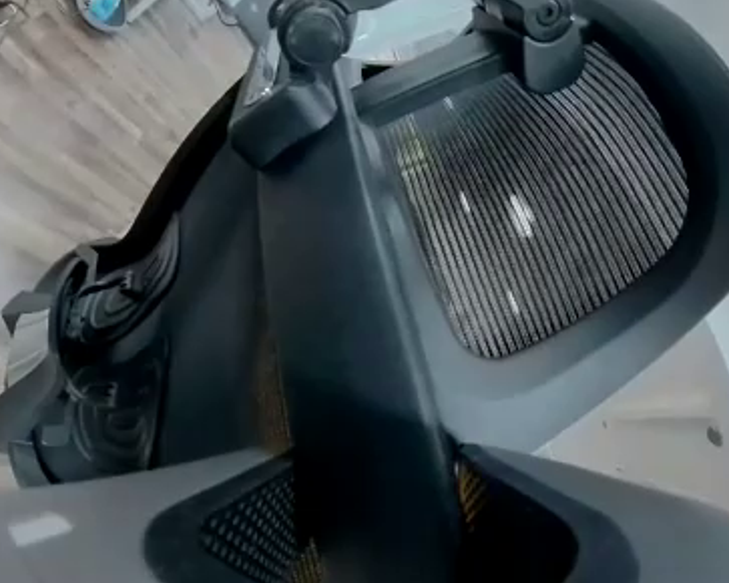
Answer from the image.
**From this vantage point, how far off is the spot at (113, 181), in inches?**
The spot at (113, 181) sits about 38.6in away.

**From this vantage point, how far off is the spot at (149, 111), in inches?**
The spot at (149, 111) sits about 48.5in away.

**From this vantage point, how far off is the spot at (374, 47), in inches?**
The spot at (374, 47) sits about 90.2in away.

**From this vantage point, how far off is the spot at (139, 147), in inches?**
The spot at (139, 147) sits about 44.8in away.

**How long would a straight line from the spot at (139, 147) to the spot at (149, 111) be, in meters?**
Close to 0.274m.

